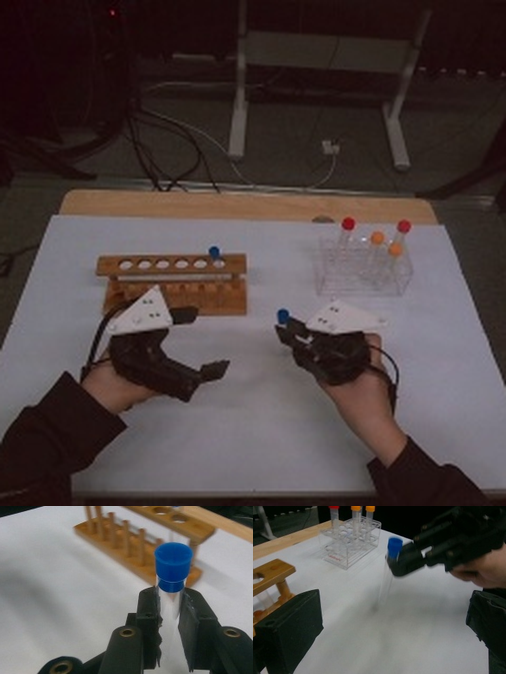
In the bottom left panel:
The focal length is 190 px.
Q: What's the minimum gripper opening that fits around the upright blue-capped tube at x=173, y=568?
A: 0.011 m.
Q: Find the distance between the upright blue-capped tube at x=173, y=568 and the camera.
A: 0.062 m.
